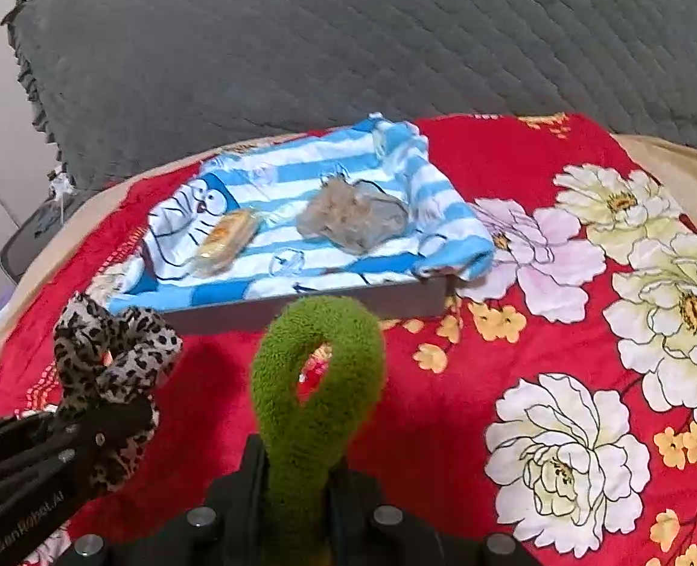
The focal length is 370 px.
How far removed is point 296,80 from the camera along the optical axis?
587 mm

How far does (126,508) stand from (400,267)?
0.277 meters

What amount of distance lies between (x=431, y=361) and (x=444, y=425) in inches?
1.82

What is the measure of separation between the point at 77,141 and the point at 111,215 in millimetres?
337

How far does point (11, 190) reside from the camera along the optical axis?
1.041 metres

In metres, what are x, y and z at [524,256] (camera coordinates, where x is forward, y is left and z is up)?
(0.282, -0.146, 0.027)

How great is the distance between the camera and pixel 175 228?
15.84 inches

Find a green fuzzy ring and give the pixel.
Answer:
[321, 375]

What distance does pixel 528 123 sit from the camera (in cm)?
45.1

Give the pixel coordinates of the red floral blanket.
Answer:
(571,411)

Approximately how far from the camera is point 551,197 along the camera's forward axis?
0.329 meters

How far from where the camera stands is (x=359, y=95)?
1.944 feet

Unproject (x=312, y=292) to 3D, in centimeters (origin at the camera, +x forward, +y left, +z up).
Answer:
(26.4, 2.6, -0.7)

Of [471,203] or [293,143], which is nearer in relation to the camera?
[471,203]

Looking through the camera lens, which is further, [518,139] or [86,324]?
[518,139]

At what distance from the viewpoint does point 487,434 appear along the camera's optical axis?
0.188m

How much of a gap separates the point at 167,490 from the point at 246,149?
0.526 metres

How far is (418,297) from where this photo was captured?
25.7 cm

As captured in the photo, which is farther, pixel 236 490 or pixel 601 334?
pixel 601 334
